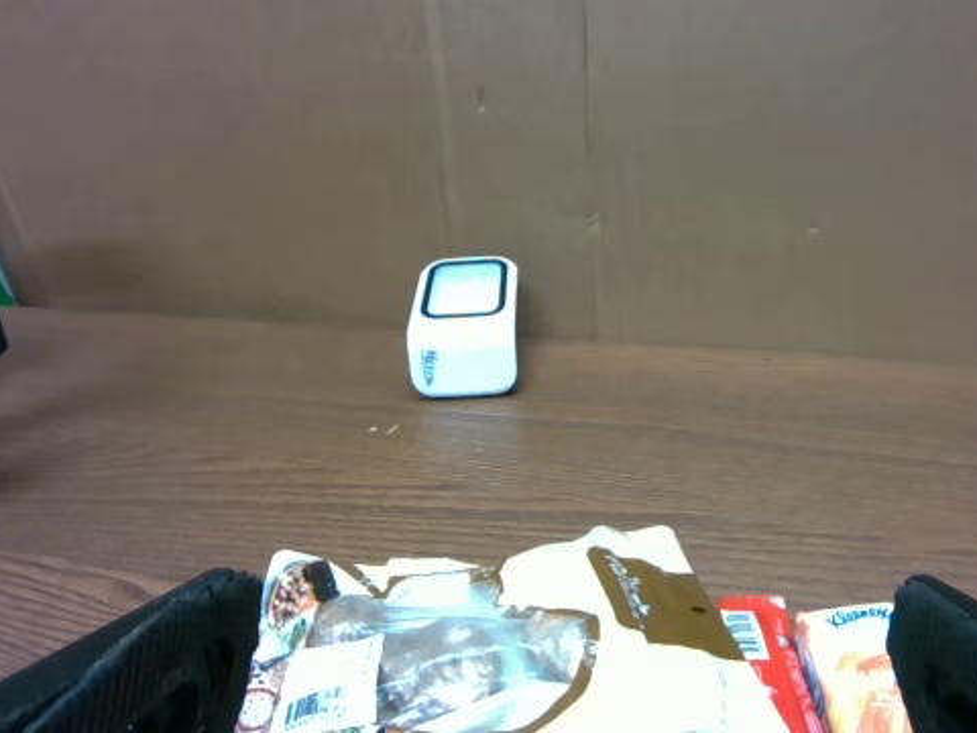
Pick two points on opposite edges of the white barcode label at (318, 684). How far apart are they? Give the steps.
Physical span: about 3.8 cm
Opposite edges: (283, 684), (375, 684)
Apparent span = 375 - 283 = 92 px
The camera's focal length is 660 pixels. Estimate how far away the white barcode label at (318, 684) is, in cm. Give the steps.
Distance = focal length * physical span / apparent span = 660 * 3.8 / 92 = 27.3 cm
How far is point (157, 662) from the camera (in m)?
0.07
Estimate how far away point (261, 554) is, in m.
0.39
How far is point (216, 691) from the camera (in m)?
0.09
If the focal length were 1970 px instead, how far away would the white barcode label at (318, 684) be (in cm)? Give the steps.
Distance = focal length * physical span / apparent span = 1970 * 3.8 / 92 = 81.4 cm
